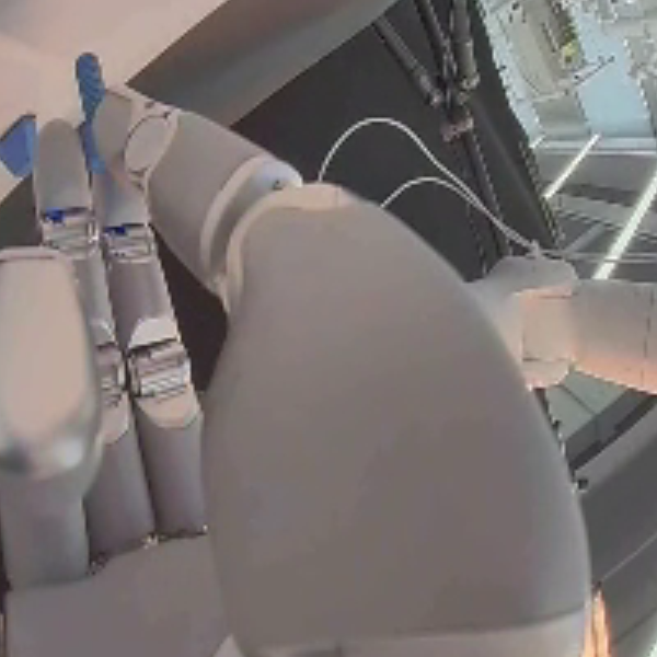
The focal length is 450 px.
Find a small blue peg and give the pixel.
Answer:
(90, 90)

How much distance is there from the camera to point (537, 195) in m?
1.562

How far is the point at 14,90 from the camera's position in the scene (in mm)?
135

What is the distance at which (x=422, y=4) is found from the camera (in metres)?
0.665

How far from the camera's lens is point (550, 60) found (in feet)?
9.439

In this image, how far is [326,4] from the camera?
369 millimetres

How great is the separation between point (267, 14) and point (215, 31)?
0.201ft

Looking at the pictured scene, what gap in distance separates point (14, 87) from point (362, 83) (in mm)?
611

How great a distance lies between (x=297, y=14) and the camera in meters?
0.338

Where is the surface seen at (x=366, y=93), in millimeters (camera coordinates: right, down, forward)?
(69, -299, 673)

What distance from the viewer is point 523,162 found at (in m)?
1.522

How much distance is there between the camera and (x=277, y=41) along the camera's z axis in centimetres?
37.9

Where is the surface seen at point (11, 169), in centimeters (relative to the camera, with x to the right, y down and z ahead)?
(-14.0, -5.6, 15.6)

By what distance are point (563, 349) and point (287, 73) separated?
0.443 metres

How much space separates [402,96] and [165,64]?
1.687 ft
